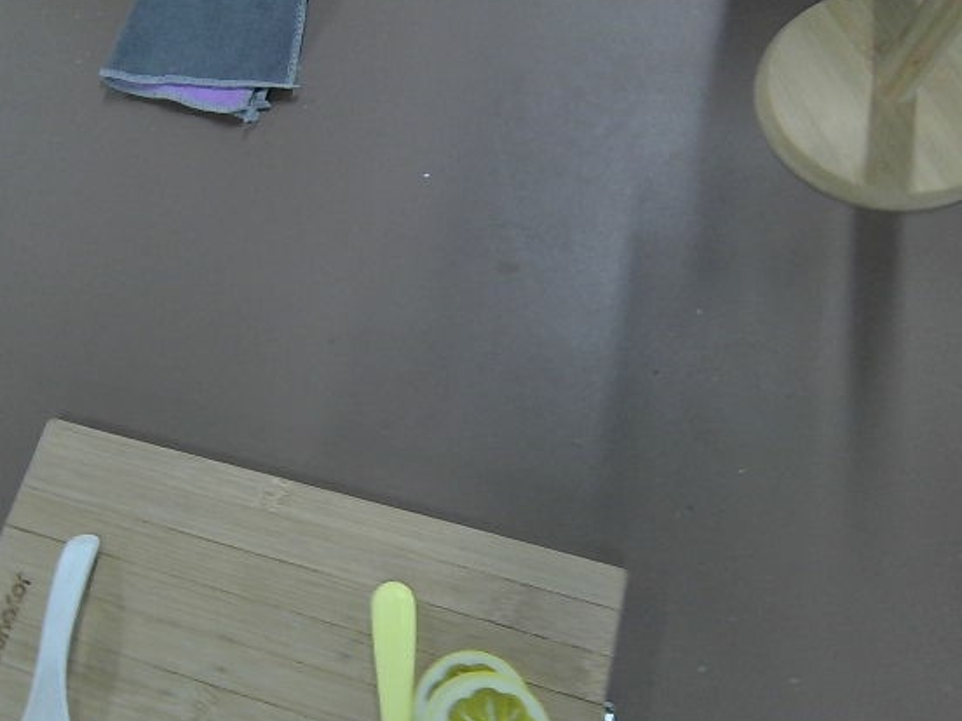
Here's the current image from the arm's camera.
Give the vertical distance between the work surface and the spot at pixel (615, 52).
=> 0 millimetres
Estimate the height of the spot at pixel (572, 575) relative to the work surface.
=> 17 millimetres
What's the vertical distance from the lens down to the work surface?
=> 433 millimetres
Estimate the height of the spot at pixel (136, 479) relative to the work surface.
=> 16 millimetres
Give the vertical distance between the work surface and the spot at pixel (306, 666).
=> 17 millimetres
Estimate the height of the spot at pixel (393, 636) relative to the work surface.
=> 25 millimetres
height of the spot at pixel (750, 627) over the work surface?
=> 0 millimetres
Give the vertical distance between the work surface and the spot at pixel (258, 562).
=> 17 millimetres
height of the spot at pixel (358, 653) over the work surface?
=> 17 millimetres
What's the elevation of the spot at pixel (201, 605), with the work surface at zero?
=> 17 millimetres
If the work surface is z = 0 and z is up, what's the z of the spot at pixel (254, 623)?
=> 17 millimetres
